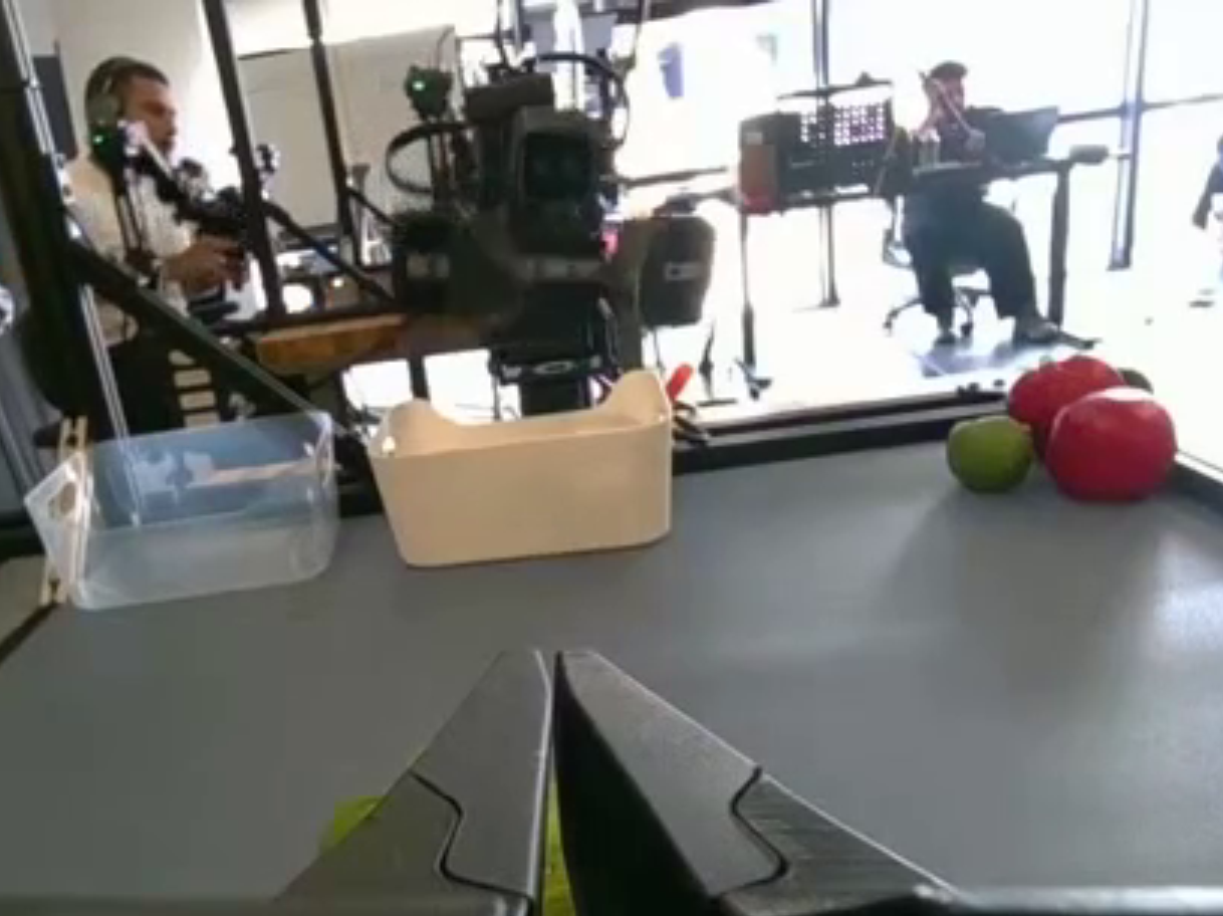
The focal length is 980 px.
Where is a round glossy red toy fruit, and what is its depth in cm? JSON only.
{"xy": [1113, 441], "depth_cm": 55.5}
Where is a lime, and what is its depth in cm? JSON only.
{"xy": [992, 447], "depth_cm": 60.0}
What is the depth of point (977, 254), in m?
3.068
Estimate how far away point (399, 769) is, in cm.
43.9
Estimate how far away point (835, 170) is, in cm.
292.7
